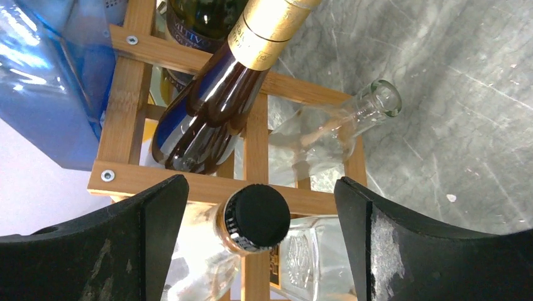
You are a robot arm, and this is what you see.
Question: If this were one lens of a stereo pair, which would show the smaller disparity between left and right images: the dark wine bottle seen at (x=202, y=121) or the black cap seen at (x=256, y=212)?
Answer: the dark wine bottle

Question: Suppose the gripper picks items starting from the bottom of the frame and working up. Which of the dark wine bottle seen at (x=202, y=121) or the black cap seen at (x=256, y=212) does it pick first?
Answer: the black cap

